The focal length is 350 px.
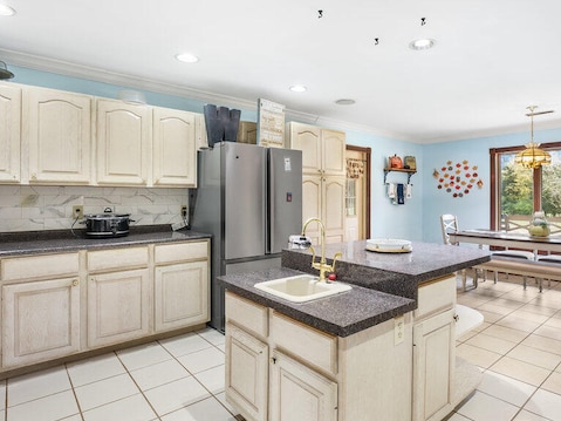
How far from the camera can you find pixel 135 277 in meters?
3.02

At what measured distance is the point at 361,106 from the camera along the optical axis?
4.16 m

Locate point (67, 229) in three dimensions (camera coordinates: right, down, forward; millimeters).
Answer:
(-1837, 158, 3212)

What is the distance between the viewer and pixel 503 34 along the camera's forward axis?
221cm

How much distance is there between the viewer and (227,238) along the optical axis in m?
3.26

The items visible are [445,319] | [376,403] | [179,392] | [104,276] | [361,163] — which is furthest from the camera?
[361,163]

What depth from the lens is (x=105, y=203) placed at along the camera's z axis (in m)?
3.38

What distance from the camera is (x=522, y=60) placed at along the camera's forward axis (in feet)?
8.53

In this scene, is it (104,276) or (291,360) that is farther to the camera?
(104,276)

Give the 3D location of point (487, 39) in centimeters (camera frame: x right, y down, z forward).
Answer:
(144, -119, 228)

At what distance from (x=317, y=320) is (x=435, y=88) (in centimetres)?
296

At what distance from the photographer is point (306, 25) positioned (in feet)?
7.35

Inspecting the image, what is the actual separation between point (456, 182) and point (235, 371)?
5.33 m

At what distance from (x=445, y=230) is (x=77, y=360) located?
4.36 meters

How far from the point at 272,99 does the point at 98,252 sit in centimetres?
236

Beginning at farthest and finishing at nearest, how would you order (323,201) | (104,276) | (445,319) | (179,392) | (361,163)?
(361,163) > (323,201) > (104,276) > (179,392) > (445,319)

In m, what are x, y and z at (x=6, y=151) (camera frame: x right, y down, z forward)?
(-1.96, -0.43, 2.69)

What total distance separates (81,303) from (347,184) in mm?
3675

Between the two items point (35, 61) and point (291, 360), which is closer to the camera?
point (291, 360)

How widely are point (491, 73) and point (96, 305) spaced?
3.81m

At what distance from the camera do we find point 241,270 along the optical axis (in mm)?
3366

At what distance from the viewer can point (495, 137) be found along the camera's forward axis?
17.6 ft
